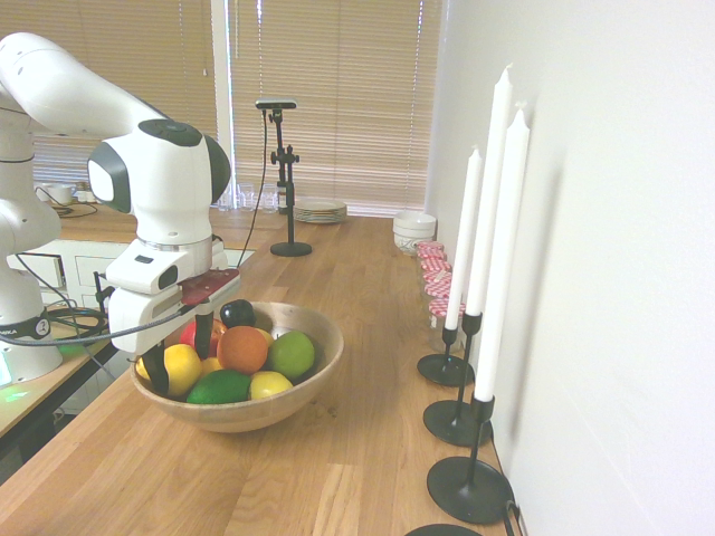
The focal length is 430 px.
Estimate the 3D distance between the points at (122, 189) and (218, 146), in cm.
15.7
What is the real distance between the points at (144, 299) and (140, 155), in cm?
16.0
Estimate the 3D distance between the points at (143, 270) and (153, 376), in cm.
17.1
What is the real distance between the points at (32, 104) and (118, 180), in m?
0.257
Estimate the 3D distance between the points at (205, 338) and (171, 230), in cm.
21.3
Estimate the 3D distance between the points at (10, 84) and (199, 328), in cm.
44.9
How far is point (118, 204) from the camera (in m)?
0.519
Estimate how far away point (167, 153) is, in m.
0.473
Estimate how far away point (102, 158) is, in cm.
51.5
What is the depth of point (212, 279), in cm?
62.6
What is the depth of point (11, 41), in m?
0.642
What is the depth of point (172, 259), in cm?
51.0
